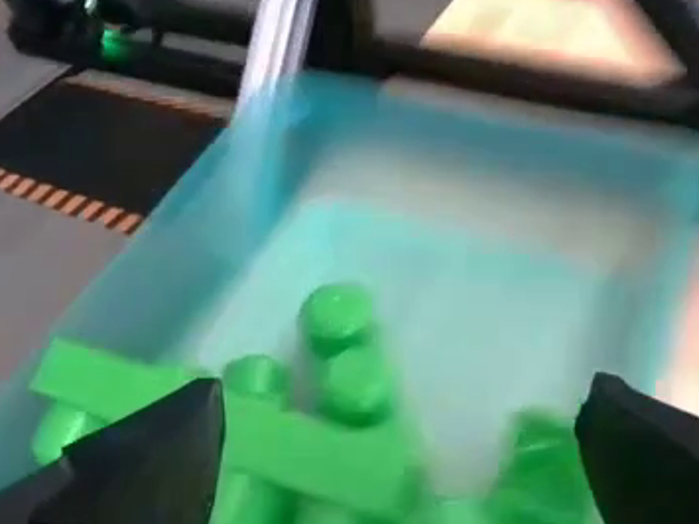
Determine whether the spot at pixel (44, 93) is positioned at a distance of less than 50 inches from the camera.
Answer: no
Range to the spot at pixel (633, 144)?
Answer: 9.6 inches
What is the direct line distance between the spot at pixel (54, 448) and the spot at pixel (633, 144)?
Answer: 8.9 inches
